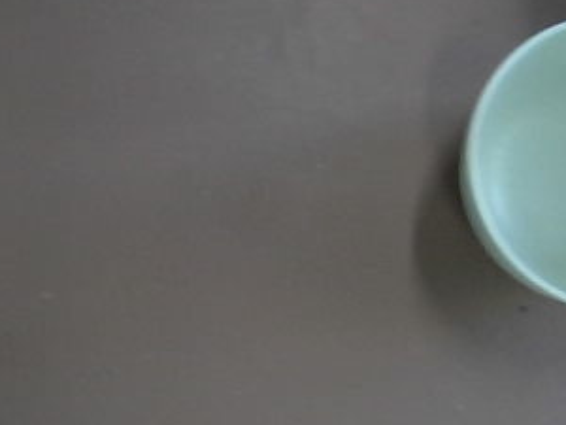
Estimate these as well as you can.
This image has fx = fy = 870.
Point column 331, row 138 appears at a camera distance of 0.447 m.
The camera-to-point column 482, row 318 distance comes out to 0.441 m.
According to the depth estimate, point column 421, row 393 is 0.430 m from the camera.
